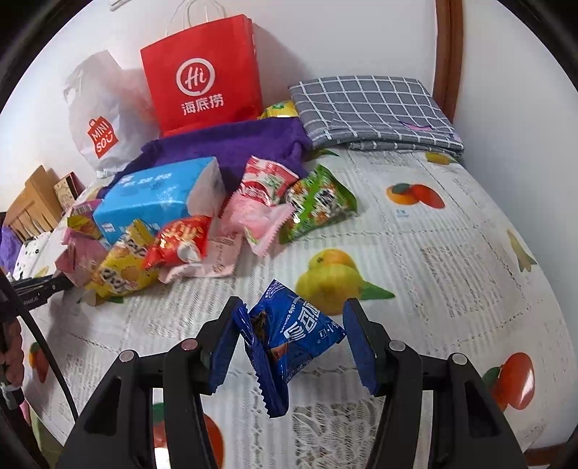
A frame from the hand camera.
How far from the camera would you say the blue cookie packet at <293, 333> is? Approximately 93 mm.
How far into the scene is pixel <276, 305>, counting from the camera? Approximately 103 mm.
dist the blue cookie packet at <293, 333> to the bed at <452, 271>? Approximately 164 mm.
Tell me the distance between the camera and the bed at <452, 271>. Approximately 166 mm.
